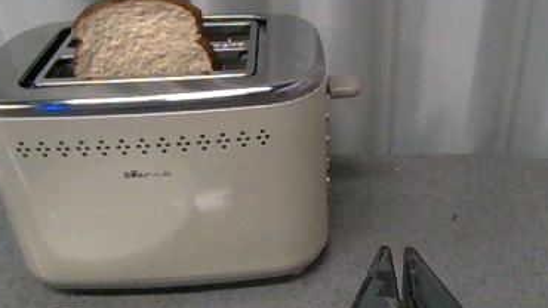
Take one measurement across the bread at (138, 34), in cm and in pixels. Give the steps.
True size ≈ 9.1 cm
Opposite edges: (73, 36), (202, 33)
Apparent size = √((202 − 73)² + (36 − 33)²) = 129 px
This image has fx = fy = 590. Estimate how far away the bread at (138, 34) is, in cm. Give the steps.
Depth = focal length × true size / apparent size = 590 × 9.1 / 129 = 41.6 cm
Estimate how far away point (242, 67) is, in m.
0.421
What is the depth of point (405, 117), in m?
0.678
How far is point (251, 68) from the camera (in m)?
0.411
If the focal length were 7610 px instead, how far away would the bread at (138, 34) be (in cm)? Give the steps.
Depth = focal length × true size / apparent size = 7610 × 9.1 / 129 = 536.8 cm
